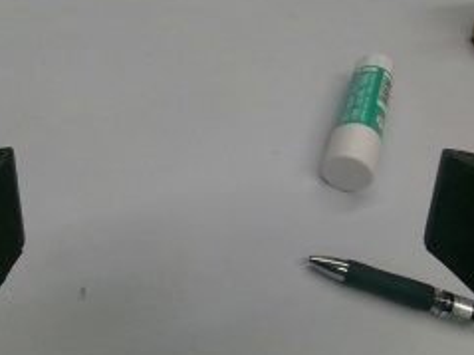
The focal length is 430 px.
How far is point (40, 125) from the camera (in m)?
0.227
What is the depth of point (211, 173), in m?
0.223
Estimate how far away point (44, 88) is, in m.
0.244
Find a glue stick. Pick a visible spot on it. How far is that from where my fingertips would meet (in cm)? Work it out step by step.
Where the fingertips would meet: pixel (234, 168), depth ≈ 11.2 cm
Glue stick: pixel (355, 143), depth ≈ 21.8 cm
Ahead = object depth − fingertip depth = 21.8 − 11.2 = 10.6 cm
Right of the fingertips ≈ 7.1 cm
Down from the fingertips ≈ -1.1 cm
Straight-line distance = √(ahead² + right² + down²) = √(10.6² + 7.1² + (-1.1)²) = 12.8 cm
